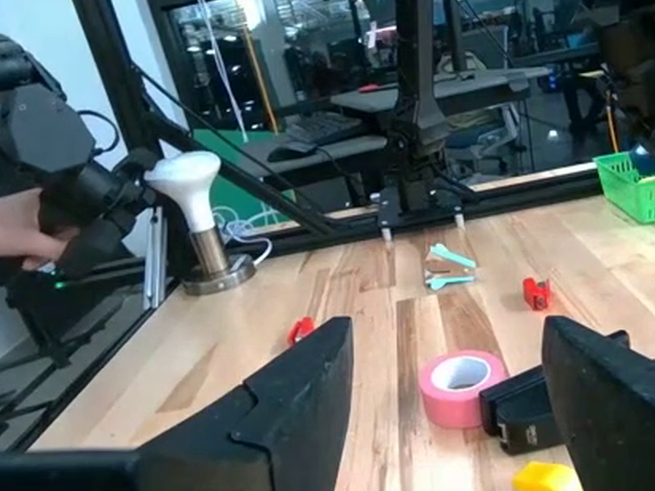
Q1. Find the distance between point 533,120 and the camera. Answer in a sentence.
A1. Looking through the camera, point 533,120 is about 329.3 centimetres away.

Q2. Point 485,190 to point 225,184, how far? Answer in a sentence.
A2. In the real scene, point 485,190 and point 225,184 are separated by 41.7 centimetres, point to point.

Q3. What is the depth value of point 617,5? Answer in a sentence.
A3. Point 617,5 is at a depth of 45.2 centimetres.

